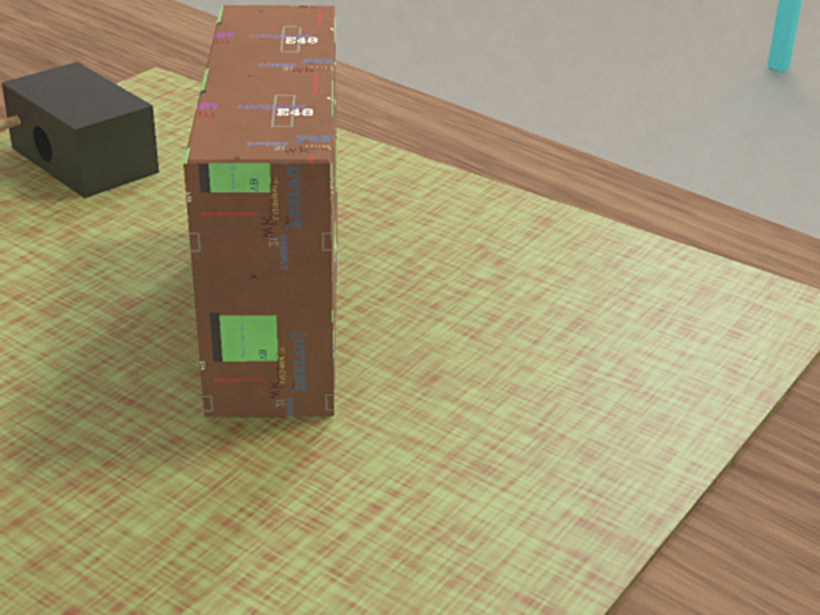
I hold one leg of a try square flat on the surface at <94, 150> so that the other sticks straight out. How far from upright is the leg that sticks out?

Approximately 90°

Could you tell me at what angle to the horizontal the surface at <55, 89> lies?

Approximately 0°

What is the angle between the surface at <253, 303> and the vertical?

Approximately 0°

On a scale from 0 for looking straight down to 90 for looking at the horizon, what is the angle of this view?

Approximately 57°

